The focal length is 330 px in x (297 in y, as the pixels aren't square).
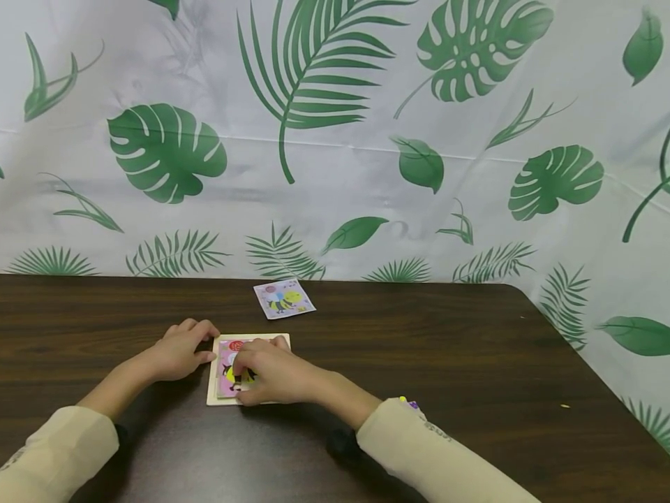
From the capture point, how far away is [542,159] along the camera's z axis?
22.12 inches

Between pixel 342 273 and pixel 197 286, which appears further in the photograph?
pixel 342 273

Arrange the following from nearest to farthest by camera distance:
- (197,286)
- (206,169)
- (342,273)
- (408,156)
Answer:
(206,169) < (408,156) < (197,286) < (342,273)

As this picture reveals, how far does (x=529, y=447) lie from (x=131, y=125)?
0.658m

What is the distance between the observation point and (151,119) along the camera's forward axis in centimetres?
38.9

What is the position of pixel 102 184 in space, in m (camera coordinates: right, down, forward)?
(-0.316, -0.102, 0.424)

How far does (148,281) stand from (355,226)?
14.43 inches

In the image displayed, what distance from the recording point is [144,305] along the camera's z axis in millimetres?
492

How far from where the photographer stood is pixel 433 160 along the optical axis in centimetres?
50.8

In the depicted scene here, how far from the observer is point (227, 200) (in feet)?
1.573

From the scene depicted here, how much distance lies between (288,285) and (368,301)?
149 mm

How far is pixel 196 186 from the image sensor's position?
451 millimetres

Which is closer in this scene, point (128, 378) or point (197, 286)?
point (128, 378)

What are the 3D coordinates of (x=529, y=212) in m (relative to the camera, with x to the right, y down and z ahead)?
(0.339, -0.077, 0.627)

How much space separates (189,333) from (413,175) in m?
0.403

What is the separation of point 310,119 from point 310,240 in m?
0.213

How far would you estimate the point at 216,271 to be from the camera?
0.555m

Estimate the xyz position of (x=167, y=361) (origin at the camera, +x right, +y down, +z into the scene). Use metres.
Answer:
(-0.181, 0.132, 0.343)

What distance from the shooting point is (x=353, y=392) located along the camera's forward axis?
1.140ft

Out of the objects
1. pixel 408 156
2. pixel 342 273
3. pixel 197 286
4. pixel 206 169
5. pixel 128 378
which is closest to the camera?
pixel 128 378

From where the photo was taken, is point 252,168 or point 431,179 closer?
point 252,168

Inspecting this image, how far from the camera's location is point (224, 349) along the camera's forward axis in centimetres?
45.2

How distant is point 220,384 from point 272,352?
0.314ft
